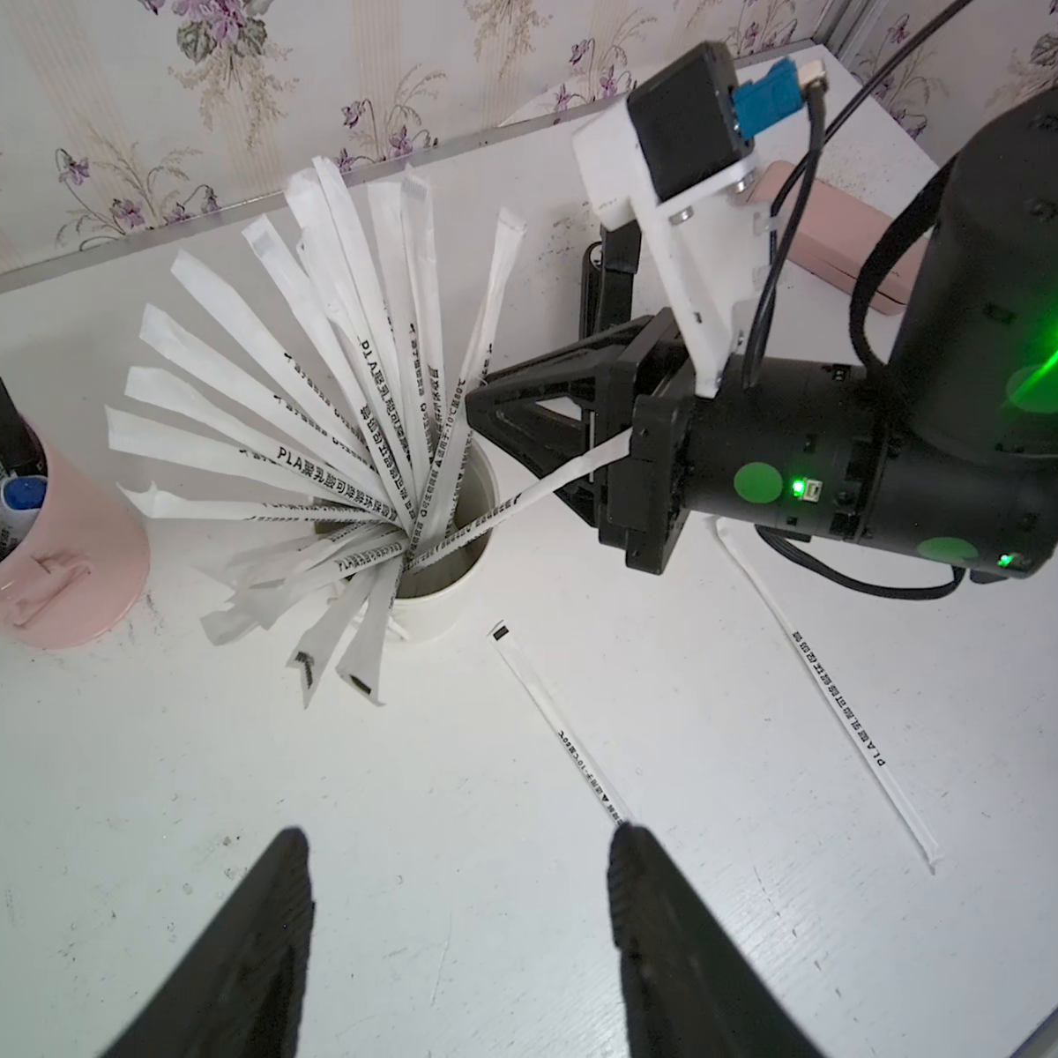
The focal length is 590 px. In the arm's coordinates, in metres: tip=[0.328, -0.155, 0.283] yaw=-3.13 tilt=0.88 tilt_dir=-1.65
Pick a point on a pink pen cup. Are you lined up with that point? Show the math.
Pink pen cup: pixel (55, 597)
Spot straight below the gripper: (421, 809)
Gap right in the picture ≈ -0.189 m
Gap up in the picture ≈ 0.093 m
Picture right, in the arm's axes = (cos(yaw), sin(yaw)) = (cos(-3.13), sin(-3.13)) = (-1.000, -0.012)
Picture up, in the arm's axes = (-sin(yaw), cos(yaw)) = (0.012, -1.000)
Move = gap right × picture right + gap up × picture up = -0.189 × (-1.000, -0.012) + 0.093 × (0.012, -1.000) = (0.190, -0.091) m
Target = tip + move = (0.328, -0.155) + (0.190, -0.091) = (0.518, -0.246) m
Length of the move = √(0.190² + (-0.091)²) = 0.211 m
Lined up (within 0.02 m)? 0.211 ≥ 0.02, so no
